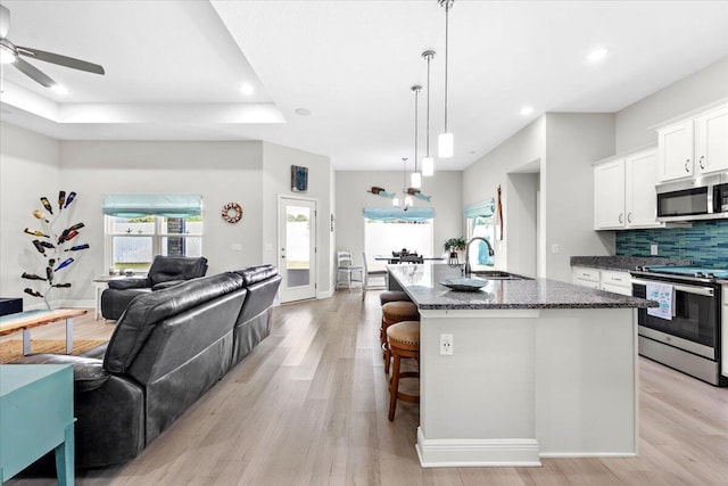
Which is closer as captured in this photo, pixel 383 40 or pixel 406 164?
pixel 383 40

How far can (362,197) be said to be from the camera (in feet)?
27.1

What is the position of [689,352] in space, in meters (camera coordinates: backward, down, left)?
(-2.90, 0.92, -2.74)

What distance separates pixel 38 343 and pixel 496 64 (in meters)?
5.63

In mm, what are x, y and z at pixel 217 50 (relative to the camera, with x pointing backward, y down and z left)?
(-3492, -1946, 1480)

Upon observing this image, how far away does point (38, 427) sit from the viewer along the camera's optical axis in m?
1.35

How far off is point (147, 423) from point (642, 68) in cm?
488

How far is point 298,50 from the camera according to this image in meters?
3.06

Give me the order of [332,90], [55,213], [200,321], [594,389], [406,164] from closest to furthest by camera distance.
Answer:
1. [594,389]
2. [200,321]
3. [332,90]
4. [55,213]
5. [406,164]

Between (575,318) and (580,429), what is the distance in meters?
0.60

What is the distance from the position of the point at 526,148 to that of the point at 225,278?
4.42m

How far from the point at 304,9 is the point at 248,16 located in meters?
0.44

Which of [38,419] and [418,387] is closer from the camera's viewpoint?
[38,419]

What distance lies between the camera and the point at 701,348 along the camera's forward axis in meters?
2.80

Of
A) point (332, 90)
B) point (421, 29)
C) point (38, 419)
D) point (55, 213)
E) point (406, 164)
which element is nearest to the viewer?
point (38, 419)

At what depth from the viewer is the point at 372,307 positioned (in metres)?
5.82

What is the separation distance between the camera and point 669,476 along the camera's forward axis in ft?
5.59

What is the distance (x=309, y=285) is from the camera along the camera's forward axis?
21.6ft

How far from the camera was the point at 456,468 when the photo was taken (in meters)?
1.79

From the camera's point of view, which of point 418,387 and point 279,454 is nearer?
point 279,454

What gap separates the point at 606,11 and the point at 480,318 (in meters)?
2.48

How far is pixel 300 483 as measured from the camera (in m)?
1.67

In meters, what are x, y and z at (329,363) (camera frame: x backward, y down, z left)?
(-3.25, 1.14, 0.33)
